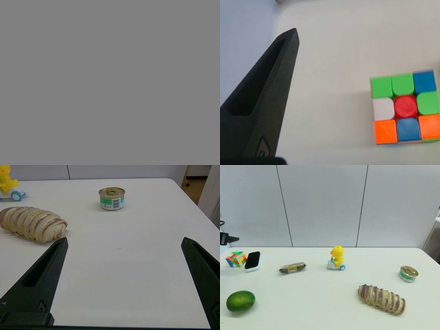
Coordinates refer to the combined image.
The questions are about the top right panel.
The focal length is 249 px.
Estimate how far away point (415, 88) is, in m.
0.214
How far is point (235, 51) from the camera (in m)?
0.262
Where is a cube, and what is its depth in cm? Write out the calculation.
Location: (407, 107)
Edge pixels: (403, 73), (410, 142)
Size in the image = sqrt((410 - 403)^2 + (142 - 73)^2) = 69 px
Actual size: about 5.7 cm
Distance from the camera = focal length * actual size / size in the image = 249 * 5.7 / 69 = 20.6 cm
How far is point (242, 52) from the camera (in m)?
0.271
